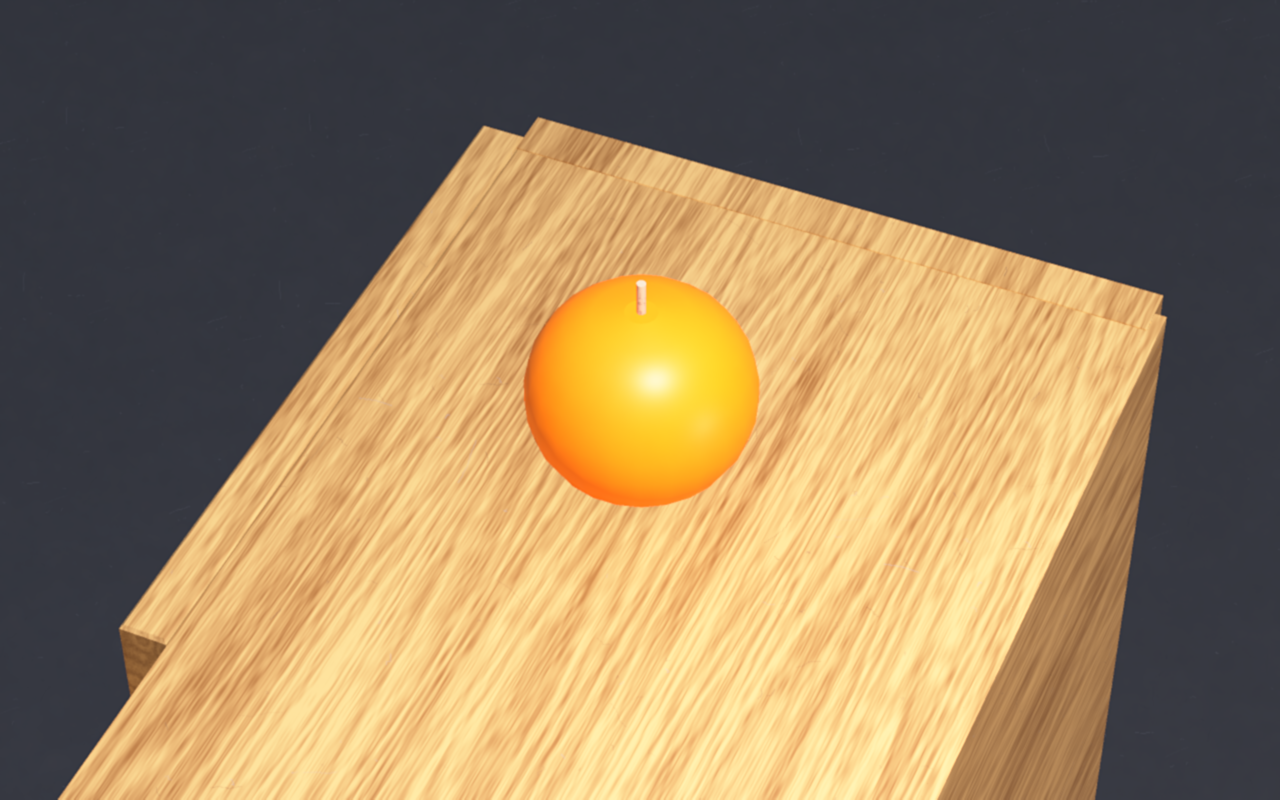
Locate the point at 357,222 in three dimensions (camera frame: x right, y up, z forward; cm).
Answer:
(-23.2, 14.6, 277.5)

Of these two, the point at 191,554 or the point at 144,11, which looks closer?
the point at 191,554

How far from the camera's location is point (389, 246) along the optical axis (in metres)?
2.75

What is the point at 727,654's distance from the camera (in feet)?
2.89

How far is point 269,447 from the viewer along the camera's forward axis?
3.068 ft

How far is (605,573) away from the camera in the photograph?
902 millimetres

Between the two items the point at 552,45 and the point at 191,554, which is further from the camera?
the point at 552,45

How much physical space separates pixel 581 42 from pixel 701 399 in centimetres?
208.3

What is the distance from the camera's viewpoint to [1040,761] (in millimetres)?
991

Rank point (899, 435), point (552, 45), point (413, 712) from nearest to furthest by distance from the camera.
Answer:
point (413, 712)
point (899, 435)
point (552, 45)

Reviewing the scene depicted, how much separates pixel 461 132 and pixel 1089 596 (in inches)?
75.21

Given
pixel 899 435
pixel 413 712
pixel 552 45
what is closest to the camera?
pixel 413 712

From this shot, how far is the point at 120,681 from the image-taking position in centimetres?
242.8

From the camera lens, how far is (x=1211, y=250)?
9.019ft

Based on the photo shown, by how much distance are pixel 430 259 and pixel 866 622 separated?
18.6 centimetres

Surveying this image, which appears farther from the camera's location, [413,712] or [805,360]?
[805,360]

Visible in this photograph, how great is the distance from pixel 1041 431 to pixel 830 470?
61 mm

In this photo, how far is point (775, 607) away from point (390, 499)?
0.11 m

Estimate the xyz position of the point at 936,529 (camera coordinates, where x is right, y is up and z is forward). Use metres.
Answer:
(0.080, -0.035, 0.913)

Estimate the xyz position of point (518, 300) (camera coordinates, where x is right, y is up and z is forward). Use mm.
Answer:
(-35, 29, 977)

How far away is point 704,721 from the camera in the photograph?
86.5 centimetres

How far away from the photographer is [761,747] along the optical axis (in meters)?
0.86

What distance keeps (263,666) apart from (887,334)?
0.687 feet
